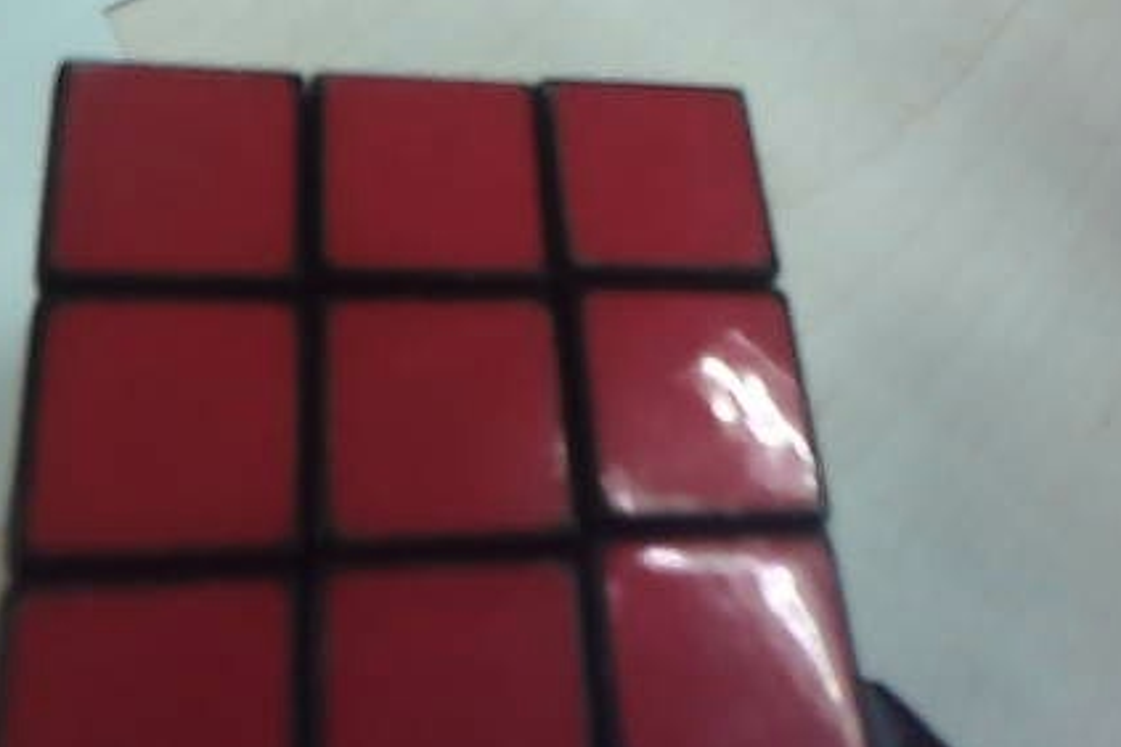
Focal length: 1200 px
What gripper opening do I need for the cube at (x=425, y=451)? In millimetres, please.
17 millimeters
